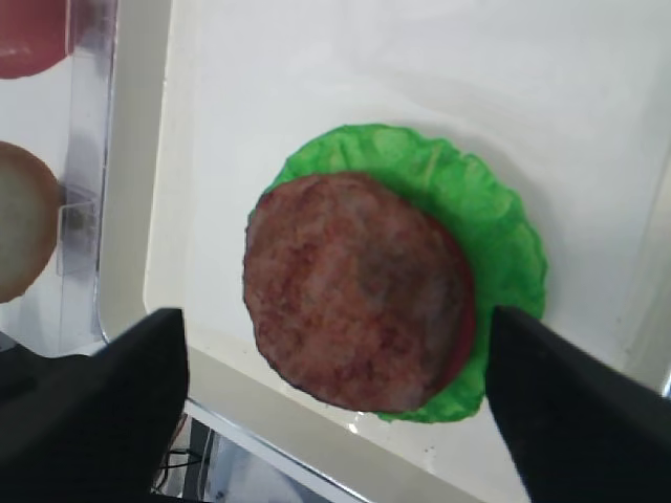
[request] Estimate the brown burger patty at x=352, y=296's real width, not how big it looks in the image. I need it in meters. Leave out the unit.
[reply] 0.079
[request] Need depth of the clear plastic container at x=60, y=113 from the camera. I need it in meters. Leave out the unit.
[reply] 0.297
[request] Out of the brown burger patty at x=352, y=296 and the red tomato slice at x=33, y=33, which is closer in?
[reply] brown burger patty
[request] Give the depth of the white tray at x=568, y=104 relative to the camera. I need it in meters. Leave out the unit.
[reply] 0.178
